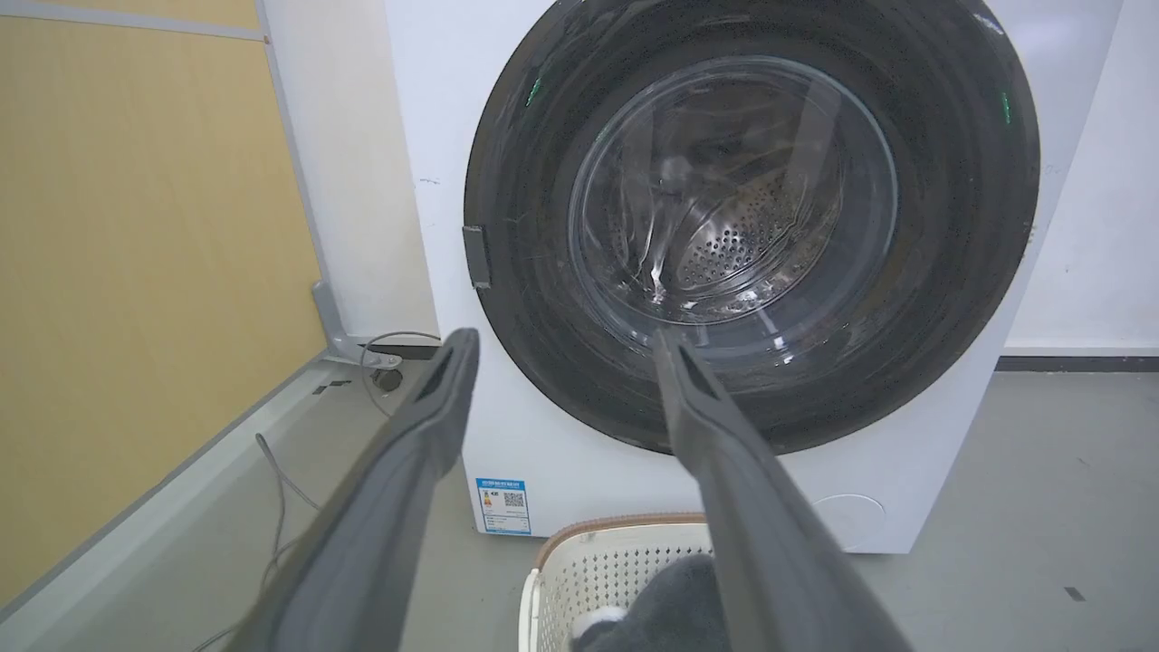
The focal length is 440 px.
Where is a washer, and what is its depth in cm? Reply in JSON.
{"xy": [754, 173], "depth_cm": 43.9}
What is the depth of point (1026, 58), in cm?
33.4
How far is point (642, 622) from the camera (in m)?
0.460
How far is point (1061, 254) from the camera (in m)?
0.872
